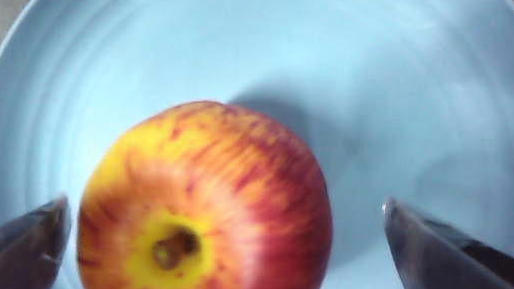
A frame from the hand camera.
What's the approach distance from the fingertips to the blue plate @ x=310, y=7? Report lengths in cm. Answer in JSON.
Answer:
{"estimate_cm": 4.7}
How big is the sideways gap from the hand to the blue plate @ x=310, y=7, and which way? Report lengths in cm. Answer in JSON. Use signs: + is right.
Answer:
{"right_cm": 2.8}
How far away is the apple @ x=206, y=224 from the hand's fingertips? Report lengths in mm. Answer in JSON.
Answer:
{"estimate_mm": 31}
